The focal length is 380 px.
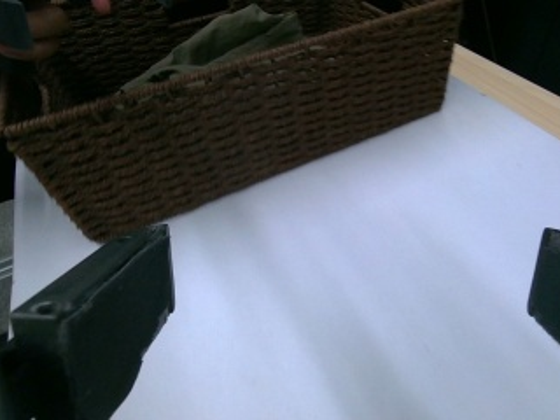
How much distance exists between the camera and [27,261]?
1.141 ft

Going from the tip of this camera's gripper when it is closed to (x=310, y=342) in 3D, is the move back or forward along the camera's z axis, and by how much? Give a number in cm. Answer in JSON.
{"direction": "forward", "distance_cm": 14.5}

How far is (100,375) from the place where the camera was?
0.066 m

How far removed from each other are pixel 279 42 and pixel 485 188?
0.336 metres

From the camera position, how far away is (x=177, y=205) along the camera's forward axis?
1.135 feet

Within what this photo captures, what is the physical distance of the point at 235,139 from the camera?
32.4 centimetres

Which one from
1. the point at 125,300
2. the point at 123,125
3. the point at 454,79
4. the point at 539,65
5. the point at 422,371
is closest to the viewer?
the point at 125,300

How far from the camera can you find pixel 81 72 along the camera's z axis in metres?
0.479

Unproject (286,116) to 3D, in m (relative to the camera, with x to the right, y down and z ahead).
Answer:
(0.006, -0.081, 0.330)

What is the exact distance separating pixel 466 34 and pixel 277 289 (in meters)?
1.469

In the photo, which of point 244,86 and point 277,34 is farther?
point 277,34

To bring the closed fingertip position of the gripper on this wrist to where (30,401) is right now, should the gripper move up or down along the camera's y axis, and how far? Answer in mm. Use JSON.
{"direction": "down", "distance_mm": 21}

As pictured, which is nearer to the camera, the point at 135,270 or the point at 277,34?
the point at 135,270

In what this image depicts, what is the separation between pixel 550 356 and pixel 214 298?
0.755 ft

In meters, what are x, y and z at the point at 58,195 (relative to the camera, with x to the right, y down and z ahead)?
(-0.162, -0.011, 0.294)

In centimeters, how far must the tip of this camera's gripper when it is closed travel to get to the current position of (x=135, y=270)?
5.9

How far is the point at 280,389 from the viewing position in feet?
0.783

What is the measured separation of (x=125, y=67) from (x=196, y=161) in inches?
9.94

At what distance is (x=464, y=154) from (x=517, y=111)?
13.2 centimetres

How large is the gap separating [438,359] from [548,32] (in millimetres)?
1357

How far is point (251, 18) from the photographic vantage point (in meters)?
0.487

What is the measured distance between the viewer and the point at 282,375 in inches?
9.63

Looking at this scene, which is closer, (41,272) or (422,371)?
(422,371)

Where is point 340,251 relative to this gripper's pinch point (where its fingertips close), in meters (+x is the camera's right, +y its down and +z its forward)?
(0.030, 0.027, 0.192)

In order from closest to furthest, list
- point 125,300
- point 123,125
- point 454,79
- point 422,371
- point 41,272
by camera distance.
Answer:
point 125,300, point 422,371, point 123,125, point 41,272, point 454,79

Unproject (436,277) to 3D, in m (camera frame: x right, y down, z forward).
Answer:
(0.116, 0.050, 0.272)

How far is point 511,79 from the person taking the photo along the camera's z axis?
0.465m
